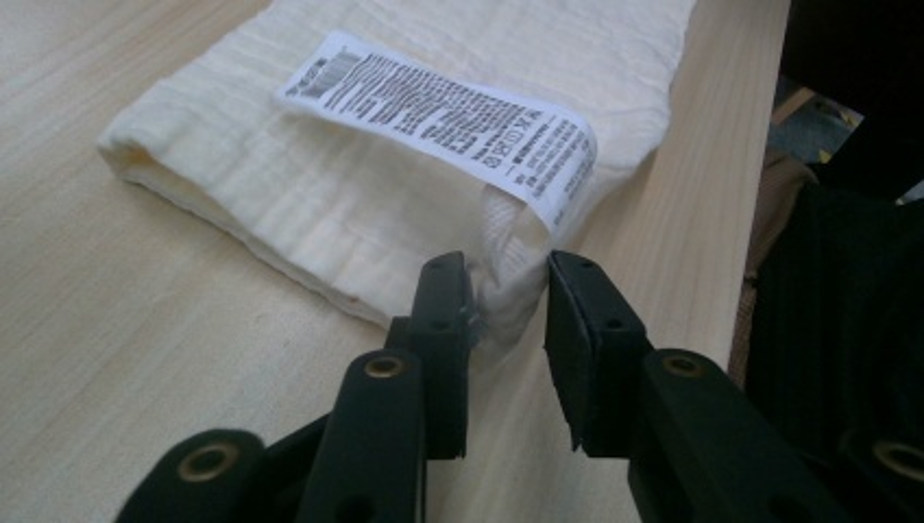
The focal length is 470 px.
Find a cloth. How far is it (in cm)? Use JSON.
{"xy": [341, 205], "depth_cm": 12.6}
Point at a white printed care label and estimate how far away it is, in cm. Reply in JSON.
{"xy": [508, 136], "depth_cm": 10.6}
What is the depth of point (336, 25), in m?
0.176
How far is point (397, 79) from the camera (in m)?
0.134
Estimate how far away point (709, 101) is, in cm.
21.1
